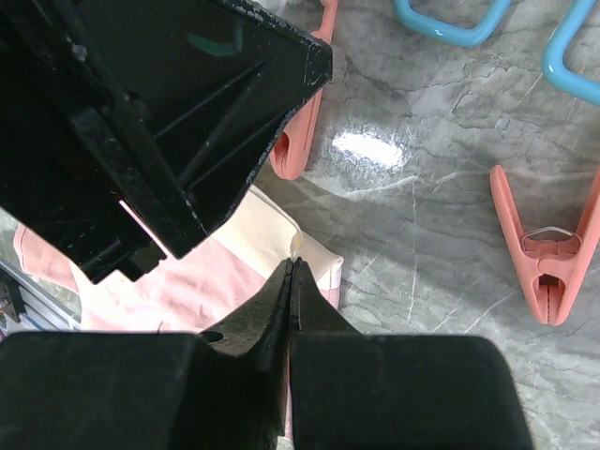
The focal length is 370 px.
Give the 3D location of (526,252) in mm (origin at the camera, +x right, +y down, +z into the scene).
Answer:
(74, 10, 123)

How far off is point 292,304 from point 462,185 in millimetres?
80

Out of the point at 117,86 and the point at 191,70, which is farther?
the point at 191,70

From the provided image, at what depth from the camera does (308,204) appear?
0.175 m

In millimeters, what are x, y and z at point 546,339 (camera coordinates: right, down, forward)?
(93, 46, 142)

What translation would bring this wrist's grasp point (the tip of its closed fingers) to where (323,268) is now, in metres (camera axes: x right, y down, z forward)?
(0.013, 0.002, 0.020)

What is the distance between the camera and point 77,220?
3.06 inches

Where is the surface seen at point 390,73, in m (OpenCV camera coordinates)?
(0.030, -0.054, 0.134)

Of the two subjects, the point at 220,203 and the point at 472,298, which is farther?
the point at 472,298

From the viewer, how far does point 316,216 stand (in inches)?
6.88

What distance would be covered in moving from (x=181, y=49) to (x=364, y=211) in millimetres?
101

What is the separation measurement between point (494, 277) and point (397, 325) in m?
0.052

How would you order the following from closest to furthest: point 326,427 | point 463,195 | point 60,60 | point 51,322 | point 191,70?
point 326,427 → point 60,60 → point 191,70 → point 463,195 → point 51,322

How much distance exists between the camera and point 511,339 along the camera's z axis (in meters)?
0.150

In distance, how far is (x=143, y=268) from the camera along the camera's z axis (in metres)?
0.093

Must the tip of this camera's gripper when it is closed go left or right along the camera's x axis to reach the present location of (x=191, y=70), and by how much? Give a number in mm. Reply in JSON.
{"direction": "left", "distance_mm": 22}

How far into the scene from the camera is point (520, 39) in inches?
4.38

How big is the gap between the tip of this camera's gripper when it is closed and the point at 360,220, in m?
0.038

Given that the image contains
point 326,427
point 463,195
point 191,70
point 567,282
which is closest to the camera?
point 326,427

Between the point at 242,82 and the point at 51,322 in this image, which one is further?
the point at 51,322

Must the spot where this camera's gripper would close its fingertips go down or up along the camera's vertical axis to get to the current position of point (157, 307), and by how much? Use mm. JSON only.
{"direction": "down", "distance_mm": 44}

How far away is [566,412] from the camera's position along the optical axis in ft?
0.490

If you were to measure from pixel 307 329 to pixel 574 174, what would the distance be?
0.101 meters

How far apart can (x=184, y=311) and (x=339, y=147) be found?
0.173 m

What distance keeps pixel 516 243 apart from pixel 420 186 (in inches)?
1.57

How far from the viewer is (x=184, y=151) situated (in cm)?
8.9

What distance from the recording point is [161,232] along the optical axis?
0.090 meters
